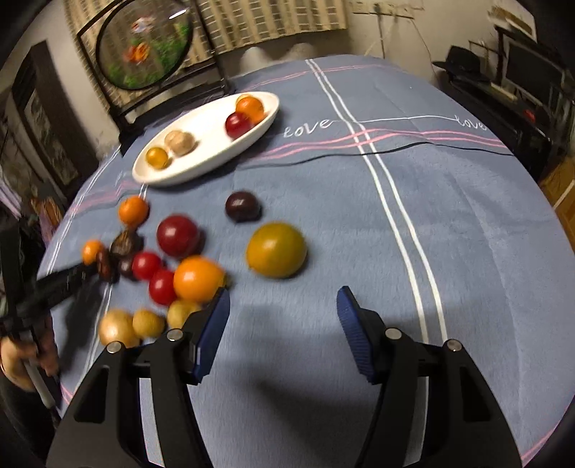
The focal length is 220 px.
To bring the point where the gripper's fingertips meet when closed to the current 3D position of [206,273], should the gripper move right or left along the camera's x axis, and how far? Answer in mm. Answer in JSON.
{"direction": "left", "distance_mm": 55}

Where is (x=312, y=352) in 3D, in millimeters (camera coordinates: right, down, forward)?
(17, 72, 121)

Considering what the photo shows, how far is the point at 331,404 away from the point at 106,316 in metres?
0.187

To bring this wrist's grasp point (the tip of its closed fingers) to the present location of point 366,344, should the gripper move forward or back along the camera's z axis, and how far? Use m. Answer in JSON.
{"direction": "back", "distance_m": 0.062}

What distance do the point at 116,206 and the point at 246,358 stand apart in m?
0.333

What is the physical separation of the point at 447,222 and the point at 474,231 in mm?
27

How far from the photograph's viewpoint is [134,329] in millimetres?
135

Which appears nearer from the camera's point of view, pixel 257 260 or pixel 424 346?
pixel 424 346

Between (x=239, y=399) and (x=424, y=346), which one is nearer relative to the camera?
(x=424, y=346)

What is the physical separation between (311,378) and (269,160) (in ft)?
0.710

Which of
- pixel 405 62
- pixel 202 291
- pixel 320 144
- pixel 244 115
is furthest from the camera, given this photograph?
pixel 405 62

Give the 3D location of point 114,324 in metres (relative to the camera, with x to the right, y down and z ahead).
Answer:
(-0.141, 0.074, 0.131)

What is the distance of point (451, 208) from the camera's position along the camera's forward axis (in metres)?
0.147

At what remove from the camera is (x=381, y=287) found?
0.433ft

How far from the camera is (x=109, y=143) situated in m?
1.129

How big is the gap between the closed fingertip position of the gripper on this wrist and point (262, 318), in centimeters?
2.8

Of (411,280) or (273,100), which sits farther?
(273,100)

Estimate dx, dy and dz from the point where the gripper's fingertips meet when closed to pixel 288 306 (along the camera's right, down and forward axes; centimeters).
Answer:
(0.1, 1.1, 1.3)

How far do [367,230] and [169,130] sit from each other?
1.324 feet

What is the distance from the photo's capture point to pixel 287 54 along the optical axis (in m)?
0.835

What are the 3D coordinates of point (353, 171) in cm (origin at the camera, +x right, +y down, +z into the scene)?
(6.5, -6.1, 19.8)

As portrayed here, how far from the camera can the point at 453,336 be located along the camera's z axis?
0.096 meters

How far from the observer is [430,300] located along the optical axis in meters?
0.115

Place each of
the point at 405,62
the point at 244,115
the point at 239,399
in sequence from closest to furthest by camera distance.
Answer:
1. the point at 239,399
2. the point at 244,115
3. the point at 405,62

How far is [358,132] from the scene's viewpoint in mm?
224

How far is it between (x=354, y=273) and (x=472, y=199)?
13.5cm

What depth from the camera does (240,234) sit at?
0.191 m
